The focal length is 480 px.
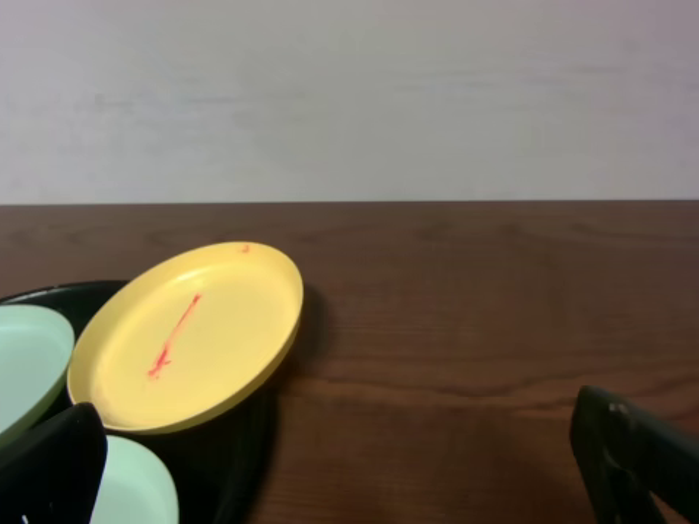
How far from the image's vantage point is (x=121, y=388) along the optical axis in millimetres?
328

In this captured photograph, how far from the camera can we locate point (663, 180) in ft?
1.87

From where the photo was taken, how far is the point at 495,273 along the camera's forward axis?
461mm

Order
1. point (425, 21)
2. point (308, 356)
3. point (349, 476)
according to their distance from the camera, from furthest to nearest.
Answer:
1. point (425, 21)
2. point (308, 356)
3. point (349, 476)

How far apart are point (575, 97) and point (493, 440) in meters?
0.41

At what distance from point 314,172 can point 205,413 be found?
1.267 ft

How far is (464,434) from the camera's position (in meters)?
0.30

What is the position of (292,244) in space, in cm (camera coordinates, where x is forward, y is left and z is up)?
(53.2, 6.5, 2.0)

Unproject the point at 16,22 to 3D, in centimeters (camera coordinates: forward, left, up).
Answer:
(54.5, 40.3, 29.0)

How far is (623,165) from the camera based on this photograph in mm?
567

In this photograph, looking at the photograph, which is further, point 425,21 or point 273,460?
point 425,21

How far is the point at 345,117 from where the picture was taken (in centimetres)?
56.5

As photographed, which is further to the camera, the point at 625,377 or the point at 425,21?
the point at 425,21

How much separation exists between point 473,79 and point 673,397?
37.0cm

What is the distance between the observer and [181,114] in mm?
581

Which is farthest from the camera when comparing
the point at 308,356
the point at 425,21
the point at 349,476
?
the point at 425,21

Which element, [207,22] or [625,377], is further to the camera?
[207,22]

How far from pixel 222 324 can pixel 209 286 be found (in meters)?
0.05

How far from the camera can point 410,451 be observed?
29.0 cm

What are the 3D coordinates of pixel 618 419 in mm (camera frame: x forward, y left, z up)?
(82, -46, -27)

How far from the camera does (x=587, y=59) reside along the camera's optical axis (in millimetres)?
514

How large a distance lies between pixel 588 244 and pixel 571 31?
0.733 ft

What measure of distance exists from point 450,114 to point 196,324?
0.37 metres
